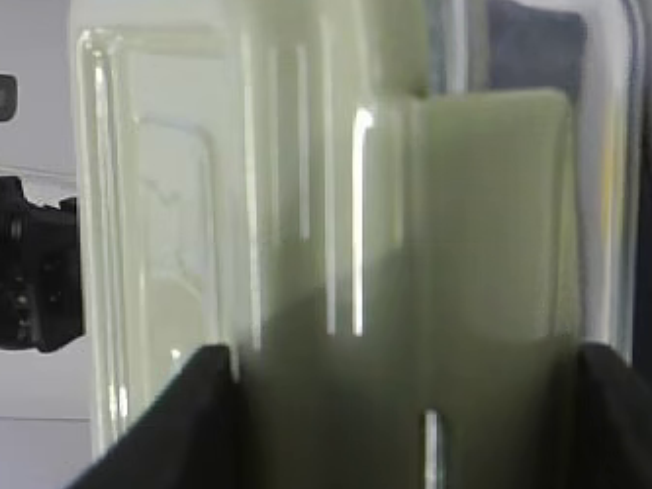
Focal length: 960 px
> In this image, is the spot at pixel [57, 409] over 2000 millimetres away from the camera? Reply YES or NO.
NO
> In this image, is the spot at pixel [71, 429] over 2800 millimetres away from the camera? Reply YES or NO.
NO
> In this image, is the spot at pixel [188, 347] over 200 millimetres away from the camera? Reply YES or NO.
NO
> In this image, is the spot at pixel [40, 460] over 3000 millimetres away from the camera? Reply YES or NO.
NO
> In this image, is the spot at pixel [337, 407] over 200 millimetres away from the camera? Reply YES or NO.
NO
